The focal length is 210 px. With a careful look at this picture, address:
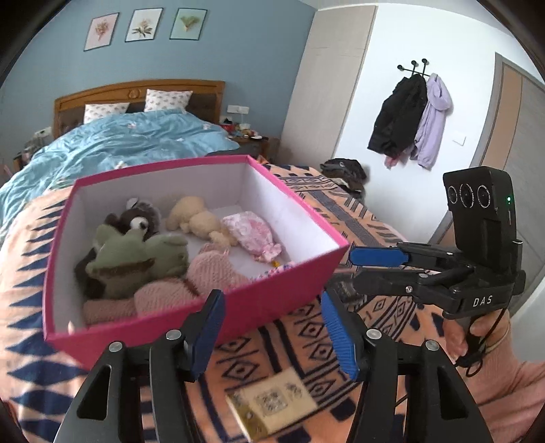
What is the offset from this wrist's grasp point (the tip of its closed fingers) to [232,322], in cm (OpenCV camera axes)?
(-3.7, 3.9, 4.6)

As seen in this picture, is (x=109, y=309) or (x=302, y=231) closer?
(x=109, y=309)

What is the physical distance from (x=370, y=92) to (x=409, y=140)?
0.633 meters

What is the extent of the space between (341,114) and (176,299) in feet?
6.561

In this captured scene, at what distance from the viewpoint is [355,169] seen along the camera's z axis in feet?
4.912

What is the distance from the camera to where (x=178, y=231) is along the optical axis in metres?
0.307

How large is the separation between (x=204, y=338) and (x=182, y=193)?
0.289m

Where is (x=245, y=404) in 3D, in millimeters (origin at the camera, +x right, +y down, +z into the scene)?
(-25, 144, 142)

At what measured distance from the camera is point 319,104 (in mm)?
1763

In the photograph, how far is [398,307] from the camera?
11.74 inches

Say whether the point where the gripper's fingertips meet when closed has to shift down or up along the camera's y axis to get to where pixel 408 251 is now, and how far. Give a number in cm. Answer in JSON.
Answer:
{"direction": "up", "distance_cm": 2.4}

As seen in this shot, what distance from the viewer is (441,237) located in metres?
1.129

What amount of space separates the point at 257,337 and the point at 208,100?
2.086 metres

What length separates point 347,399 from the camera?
0.580 feet

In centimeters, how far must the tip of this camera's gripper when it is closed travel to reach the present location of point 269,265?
17.5

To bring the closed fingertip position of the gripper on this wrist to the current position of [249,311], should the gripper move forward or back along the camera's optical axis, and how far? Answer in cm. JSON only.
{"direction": "forward", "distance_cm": 4.9}

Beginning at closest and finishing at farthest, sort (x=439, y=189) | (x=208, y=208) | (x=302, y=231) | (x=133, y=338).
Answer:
(x=133, y=338) → (x=302, y=231) → (x=208, y=208) → (x=439, y=189)

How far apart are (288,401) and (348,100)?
2.046 m

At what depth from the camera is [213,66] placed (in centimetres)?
145.5

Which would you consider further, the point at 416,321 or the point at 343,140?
the point at 343,140

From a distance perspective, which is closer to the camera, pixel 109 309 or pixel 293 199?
pixel 109 309

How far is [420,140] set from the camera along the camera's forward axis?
1.008 metres

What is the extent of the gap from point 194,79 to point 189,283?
208.8 centimetres

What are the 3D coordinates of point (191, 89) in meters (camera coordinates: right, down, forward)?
(-0.764, -1.408, 1.473)

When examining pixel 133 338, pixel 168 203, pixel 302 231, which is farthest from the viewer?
pixel 168 203

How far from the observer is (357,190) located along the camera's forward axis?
157.8 cm

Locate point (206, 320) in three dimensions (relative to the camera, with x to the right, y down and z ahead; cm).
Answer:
(-3.0, 3.6, 8.7)
